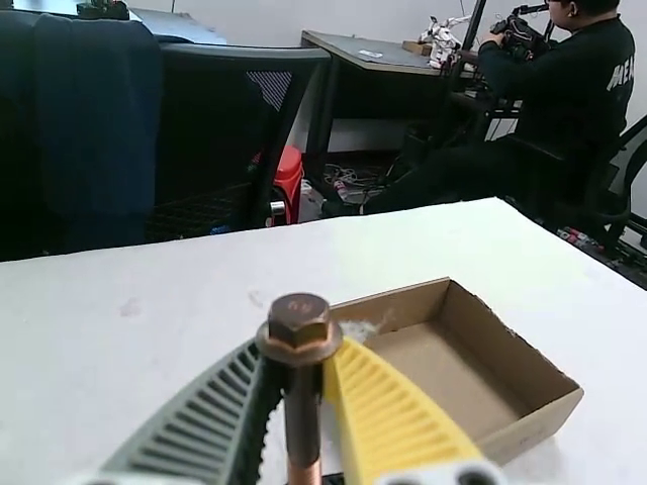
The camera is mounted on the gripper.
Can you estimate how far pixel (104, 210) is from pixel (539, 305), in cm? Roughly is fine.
About 62 centimeters
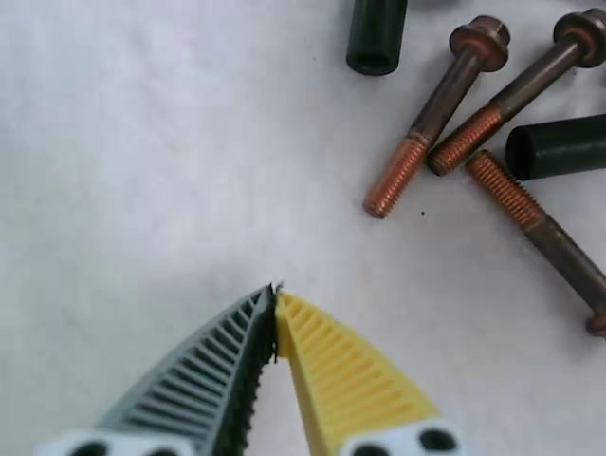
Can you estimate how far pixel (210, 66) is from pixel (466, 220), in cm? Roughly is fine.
About 11 centimeters
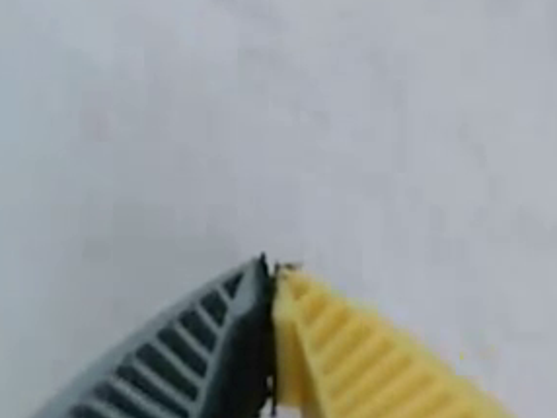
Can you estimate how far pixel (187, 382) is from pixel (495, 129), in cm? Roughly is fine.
About 9 centimeters
